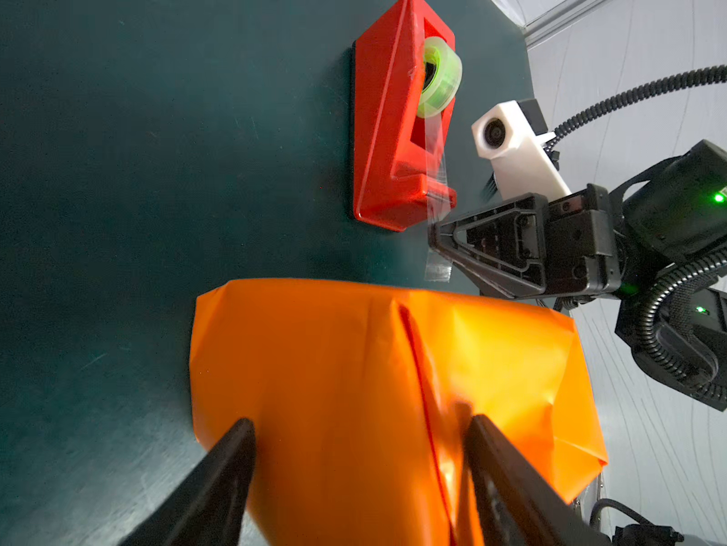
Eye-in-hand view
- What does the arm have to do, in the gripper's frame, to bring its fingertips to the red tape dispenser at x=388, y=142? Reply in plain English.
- It's 2.5 cm to the right, 6.2 cm up and 17.7 cm forward.
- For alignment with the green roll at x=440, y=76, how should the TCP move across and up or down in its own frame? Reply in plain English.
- The sideways and vertical offset from the gripper's axis to the green roll at x=440, y=76 is 6.0 cm to the right and 10.2 cm up.
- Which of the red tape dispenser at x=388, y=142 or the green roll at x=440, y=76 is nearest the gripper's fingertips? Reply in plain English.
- the red tape dispenser
